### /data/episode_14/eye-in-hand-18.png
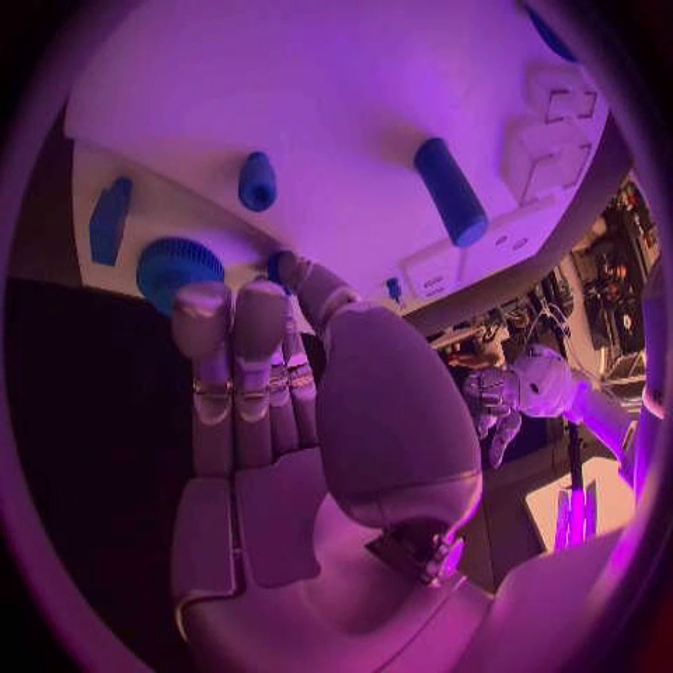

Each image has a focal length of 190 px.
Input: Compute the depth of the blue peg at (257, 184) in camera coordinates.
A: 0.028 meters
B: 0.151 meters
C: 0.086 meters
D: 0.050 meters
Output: D: 0.050 meters
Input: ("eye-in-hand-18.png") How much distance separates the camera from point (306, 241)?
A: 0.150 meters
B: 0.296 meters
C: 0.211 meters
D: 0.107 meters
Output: D: 0.107 meters
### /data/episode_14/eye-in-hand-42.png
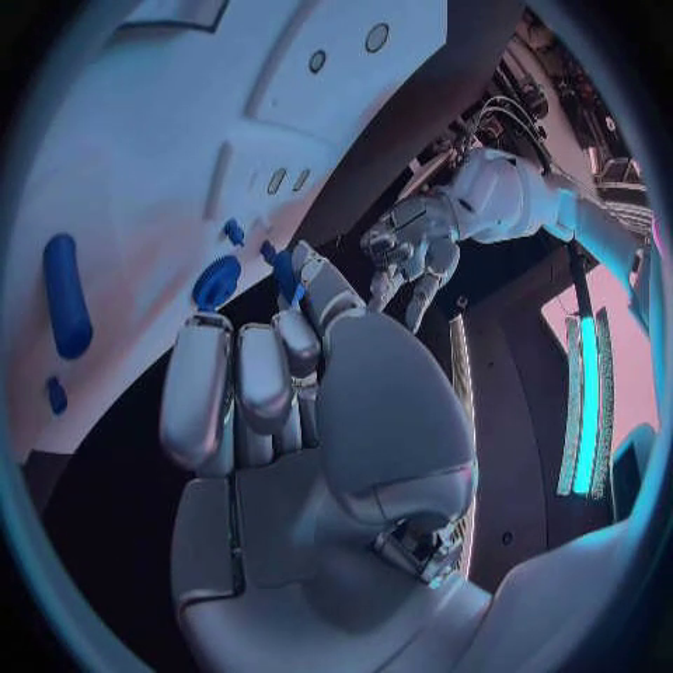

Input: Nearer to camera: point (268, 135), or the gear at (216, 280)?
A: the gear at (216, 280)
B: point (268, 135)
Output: B: point (268, 135)
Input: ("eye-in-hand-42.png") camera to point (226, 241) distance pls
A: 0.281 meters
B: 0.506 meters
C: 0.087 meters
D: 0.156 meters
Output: D: 0.156 meters
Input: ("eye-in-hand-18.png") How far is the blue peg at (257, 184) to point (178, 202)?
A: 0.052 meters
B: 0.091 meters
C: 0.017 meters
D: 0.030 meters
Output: A: 0.052 meters
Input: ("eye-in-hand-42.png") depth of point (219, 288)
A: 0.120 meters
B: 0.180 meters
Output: B: 0.180 meters
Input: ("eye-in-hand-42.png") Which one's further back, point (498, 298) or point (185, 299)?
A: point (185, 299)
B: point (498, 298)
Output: B: point (498, 298)
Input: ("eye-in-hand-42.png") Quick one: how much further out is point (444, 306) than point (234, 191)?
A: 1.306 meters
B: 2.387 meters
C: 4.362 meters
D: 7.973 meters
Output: B: 2.387 meters
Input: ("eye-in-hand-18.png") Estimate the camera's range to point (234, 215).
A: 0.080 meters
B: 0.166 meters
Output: A: 0.080 meters
